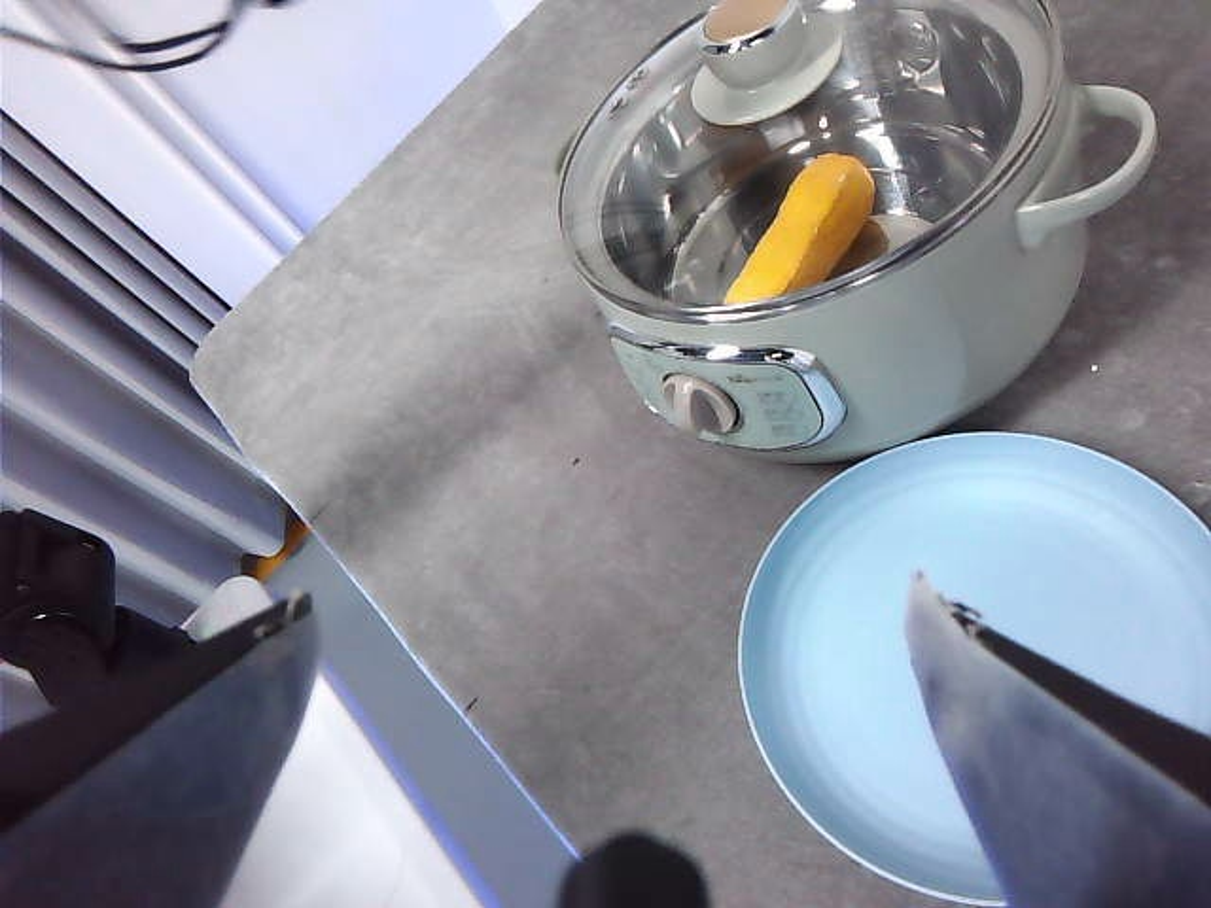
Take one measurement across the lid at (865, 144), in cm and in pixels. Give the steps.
True size ≈ 24.0 cm
Edge pixels: (560, 193), (1050, 116)
Size in the image = √((1050 − 560)² + (193 − 116)²) = 496 px
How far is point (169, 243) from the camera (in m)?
1.39
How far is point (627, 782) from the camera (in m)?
0.41
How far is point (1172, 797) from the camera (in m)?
0.08
